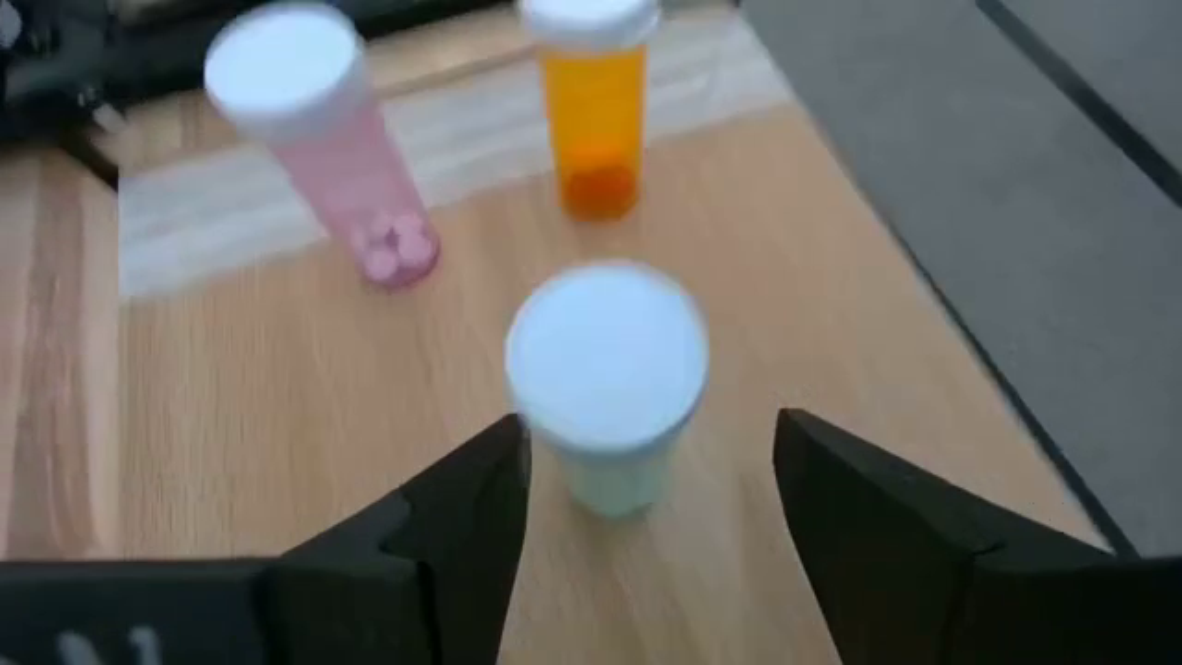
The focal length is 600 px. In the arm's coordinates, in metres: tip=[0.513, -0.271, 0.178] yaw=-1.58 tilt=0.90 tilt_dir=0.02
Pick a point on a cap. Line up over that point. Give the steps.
Cap: pixel (604, 344)
Spot straight below the gripper: (657, 435)
Offset right in the picture ≈ -0.008 m
Offset up in the picture ≈ -0.004 m
Picture right, in the arm's axes = (cos(yaw), sin(yaw)) = (cos(-1.58), sin(-1.58)) = (-0.009, -1.000)
Picture up, in the arm's axes = (-sin(yaw), cos(yaw)) = (1.000, -0.009)
Move = offset right × picture right + offset up × picture up = -0.008 × (-0.009, -1.000) + (-0.004) × (1.000, -0.009) = (-0.004, 0.008) m
Target = tip + move = (0.513, -0.271) + (-0.004, 0.008) = (0.509, -0.263) m
Distance to move = √((-0.004)² + 0.008²) = 0.009 m
Lined up already (within 0.02 m)? 0.009 < 0.02, so yes
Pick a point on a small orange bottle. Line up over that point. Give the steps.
Small orange bottle: pixel (593, 34)
Spot straight below the gripper: (657, 435)
Offset right in the picture ≈ -0.011 m
Offset up in the picture ≈ 0.060 m
Picture right, in the arm's axes = (cos(yaw), sin(yaw)) = (cos(-1.58), sin(-1.58)) = (-0.009, -1.000)
Picture up, in the arm's axes = (-sin(yaw), cos(yaw)) = (1.000, -0.009)
Move = offset right × picture right + offset up × picture up = -0.011 × (-0.009, -1.000) + 0.060 × (1.000, -0.009) = (0.060, 0.010) m
Target = tip + move = (0.513, -0.271) + (0.060, 0.010) = (0.573, -0.261) m
Distance to move = √(0.060² + 0.010²) = 0.061 m
Lined up already (within 0.02 m)? 0.061 ≥ 0.02, so no
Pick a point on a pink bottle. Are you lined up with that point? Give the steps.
Pink bottle: pixel (289, 89)
Spot straight below the gripper: (657, 435)
Offset right in the picture ≈ -0.060 m
Offset up in the picture ≈ 0.044 m
Picture right, in the arm's axes = (cos(yaw), sin(yaw)) = (cos(-1.58), sin(-1.58)) = (-0.009, -1.000)
Picture up, in the arm's axes = (-sin(yaw), cos(yaw)) = (1.000, -0.009)
Move = offset right × picture right + offset up × picture up = -0.060 × (-0.009, -1.000) + 0.044 × (1.000, -0.009) = (0.045, 0.060) m
Target = tip + move = (0.513, -0.271) + (0.045, 0.060) = (0.558, -0.211) m
Distance to move = √(0.045² + 0.060²) = 0.075 m
Lined up (within 0.02 m)? 0.075 ≥ 0.02, so no
